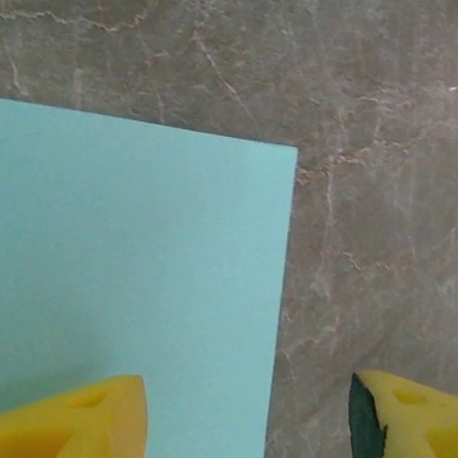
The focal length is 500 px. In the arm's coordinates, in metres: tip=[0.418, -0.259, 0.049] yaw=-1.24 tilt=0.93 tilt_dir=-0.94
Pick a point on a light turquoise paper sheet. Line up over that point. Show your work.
Light turquoise paper sheet: pixel (119, 243)
Going straight down, the gripper lands at: (136, 348)
Error right in the picture ~ -0.003 m
Error up in the picture ~ 0.025 m
Picture right, in the arm's axes = (cos(yaw), sin(yaw)) = (cos(-1.24), sin(-1.24)) = (0.325, -0.946)
Picture up, in the arm's axes = (-sin(yaw), cos(yaw)) = (0.946, 0.325)
Move = error right * picture right + error up * picture up = -0.003 * (0.325, -0.946) + 0.025 * (0.946, 0.325) = (0.023, 0.011) m
New position = tip + move = (0.418, -0.259) + (0.023, 0.011) = (0.441, -0.248) m
Length of the move = sqrt(0.023**2 + 0.011**2) = 0.025 m
Lined up before the move (within 0.02 m)? 0.025 >= 0.02, so no
